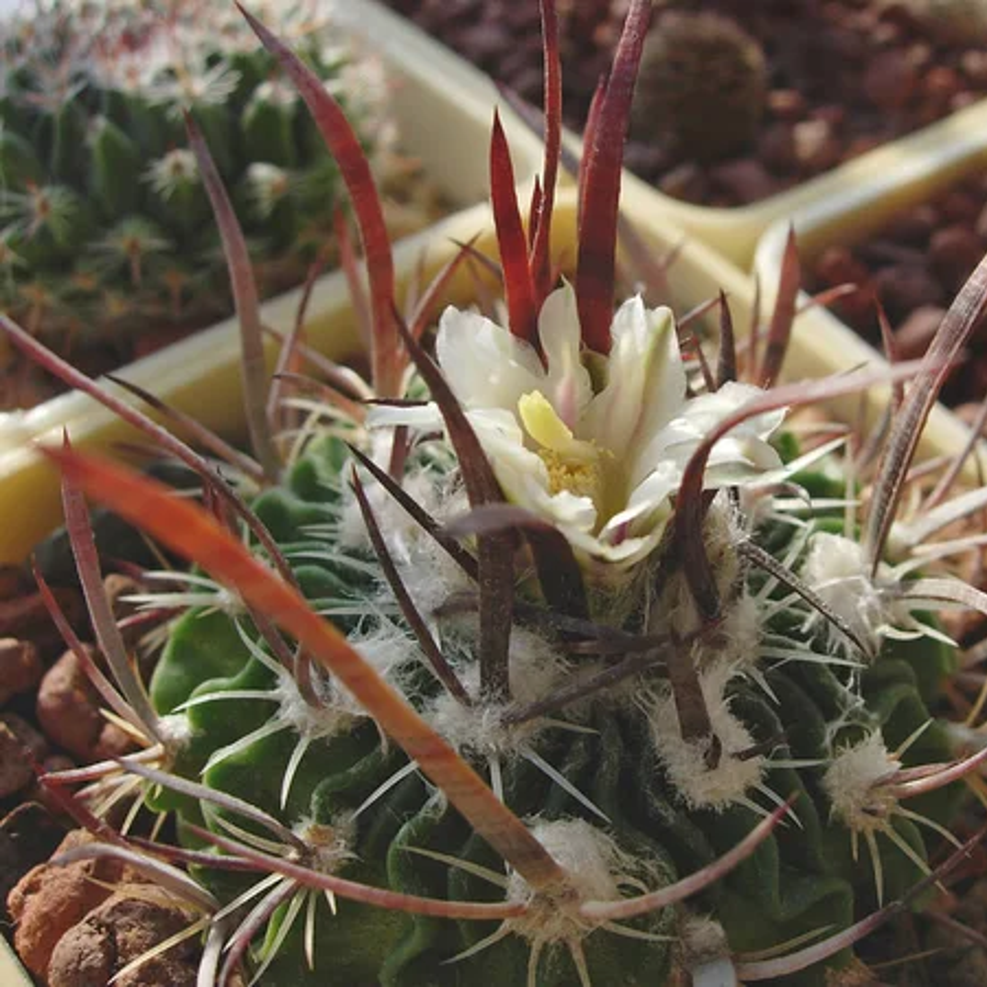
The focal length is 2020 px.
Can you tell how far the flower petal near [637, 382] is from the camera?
12.5 centimetres
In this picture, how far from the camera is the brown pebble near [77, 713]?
16.0 centimetres
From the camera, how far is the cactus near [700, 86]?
23.2 centimetres
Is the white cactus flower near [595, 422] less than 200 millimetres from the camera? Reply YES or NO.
YES
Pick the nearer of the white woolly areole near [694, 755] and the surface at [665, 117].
the white woolly areole near [694, 755]
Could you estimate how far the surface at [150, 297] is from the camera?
19.5 centimetres
